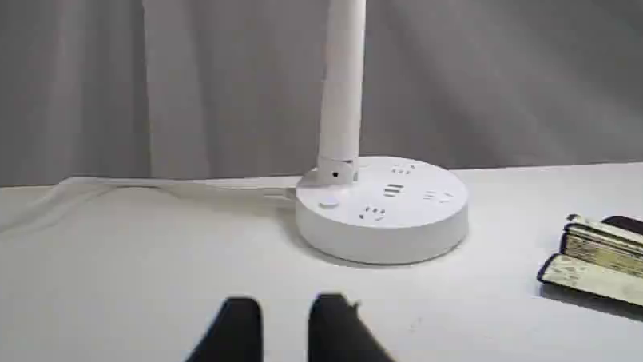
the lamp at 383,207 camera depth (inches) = 22.5
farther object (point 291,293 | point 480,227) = point 480,227
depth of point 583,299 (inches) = 20.2
